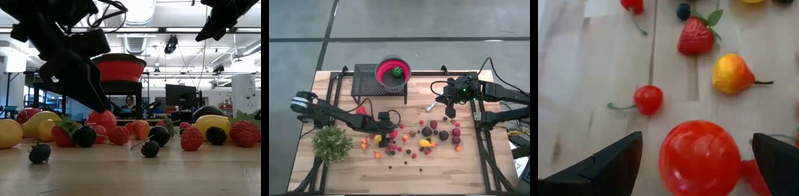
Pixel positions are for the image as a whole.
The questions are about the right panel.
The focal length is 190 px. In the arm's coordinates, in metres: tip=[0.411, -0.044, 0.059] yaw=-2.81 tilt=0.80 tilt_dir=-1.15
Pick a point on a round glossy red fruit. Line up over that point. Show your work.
Round glossy red fruit: at (700, 161)
Going straight down, the gripper lands at: (698, 142)
Gap right in the image ≈ 0.000 m
Gap up in the image ≈ -0.012 m
Image right, in the arm's axes = (cos(yaw), sin(yaw)) = (cos(-2.81), sin(-2.81)) = (-0.946, -0.326)
Image up, in the arm's axes = (-sin(yaw), cos(yaw)) = (0.326, -0.946)
Move = gap right × image right + gap up × image up = 0.000 × (-0.946, -0.326) + (-0.012) × (0.326, -0.946) = (-0.004, 0.011) m
Goal = tip + move = (0.411, -0.044) + (-0.004, 0.011) = (0.407, -0.033) m
Length of the move = √((-0.004)² + 0.011²) = 0.012 m
Lined up already (within 0.02 m)? 0.012 < 0.02, so yes
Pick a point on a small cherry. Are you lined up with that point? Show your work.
Small cherry: at (648, 99)
Going straight down, the gripper lands at: (698, 142)
Gap right in the image ≈ -0.039 m
Gap up in the image ≈ 0.041 m
Image right, in the arm's axes = (cos(yaw), sin(yaw)) = (cos(-2.81), sin(-2.81)) = (-0.946, -0.326)
Image up, in the arm's axes = (-sin(yaw), cos(yaw)) = (0.326, -0.946)
Move = gap right × image right + gap up × image up = -0.039 × (-0.946, -0.326) + 0.041 × (0.326, -0.946) = (0.050, -0.026) m
Goal = tip + move = (0.411, -0.044) + (0.050, -0.026) = (0.461, -0.070) m
Length of the move = √(0.050² + (-0.026)²) = 0.056 m
Lined up (within 0.02 m)? 0.056 ≥ 0.02, so no
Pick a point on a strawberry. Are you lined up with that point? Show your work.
Strawberry: at (695, 38)
Going straight down, the gripper lands at: (698, 142)
Gap right in the image ≈ 0.002 m
Gap up in the image ≈ 0.092 m
Image right, in the arm's axes = (cos(yaw), sin(yaw)) = (cos(-2.81), sin(-2.81)) = (-0.946, -0.326)
Image up, in the arm's axes = (-sin(yaw), cos(yaw)) = (0.326, -0.946)
Move = gap right × image right + gap up × image up = 0.002 × (-0.946, -0.326) + 0.092 × (0.326, -0.946) = (0.028, -0.088) m
Goal = tip + move = (0.411, -0.044) + (0.028, -0.088) = (0.439, -0.132) m
Length of the move = √(0.028² + (-0.088)²) = 0.092 m
Lined up (within 0.02 m)? 0.092 ≥ 0.02, so no
